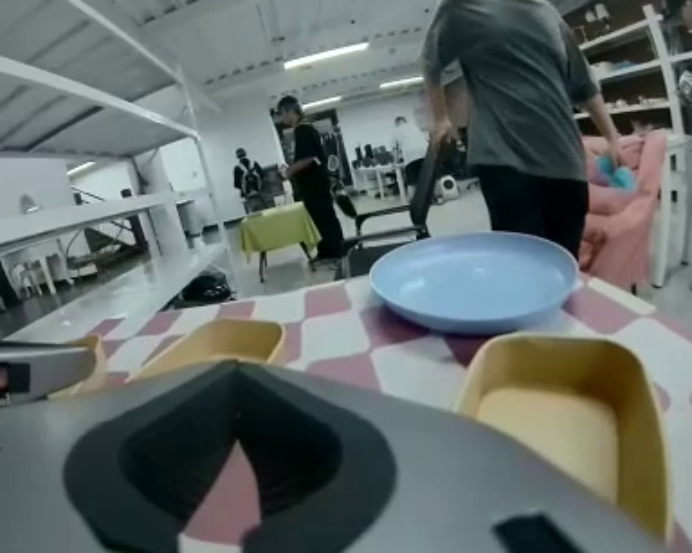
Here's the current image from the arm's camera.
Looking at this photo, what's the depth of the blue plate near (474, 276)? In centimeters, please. 39.2cm.
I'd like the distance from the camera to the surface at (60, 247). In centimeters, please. 221.3cm.
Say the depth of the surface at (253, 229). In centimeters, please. 240.1cm.
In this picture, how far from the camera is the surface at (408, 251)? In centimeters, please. 44.0cm.
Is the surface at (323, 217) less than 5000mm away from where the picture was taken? Yep.
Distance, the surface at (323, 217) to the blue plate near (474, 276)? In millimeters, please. 2243mm.
